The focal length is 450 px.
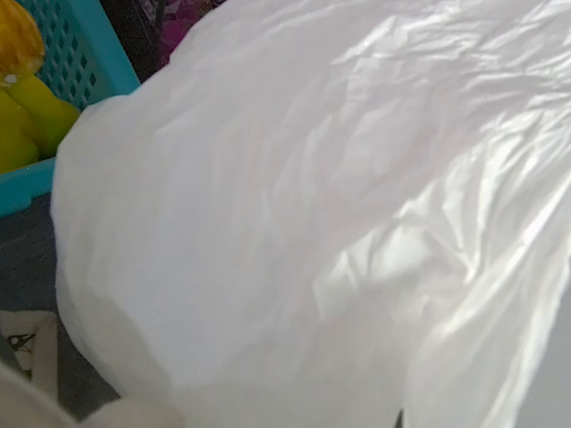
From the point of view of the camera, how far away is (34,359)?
12.48 inches

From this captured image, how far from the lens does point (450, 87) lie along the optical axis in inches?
3.76

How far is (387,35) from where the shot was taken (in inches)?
4.20

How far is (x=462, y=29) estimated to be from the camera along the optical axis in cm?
10.2

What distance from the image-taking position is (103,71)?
273mm

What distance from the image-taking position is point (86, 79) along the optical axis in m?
0.289

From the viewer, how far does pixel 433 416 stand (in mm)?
83

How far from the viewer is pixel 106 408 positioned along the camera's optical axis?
101 mm

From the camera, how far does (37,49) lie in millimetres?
251

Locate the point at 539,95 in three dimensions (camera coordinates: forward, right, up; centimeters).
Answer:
(8.8, 5.6, 2.5)
